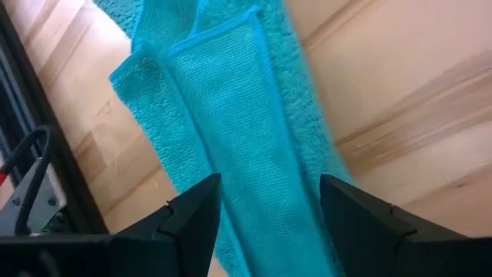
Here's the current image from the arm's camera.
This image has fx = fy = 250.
fingers to the light blue towel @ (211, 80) forward along the tool axis (inches) = 2.1
Image up/down needed from the tool axis for the light blue towel = up
sideways offset of the light blue towel from fingertips (inches) = left 1.3
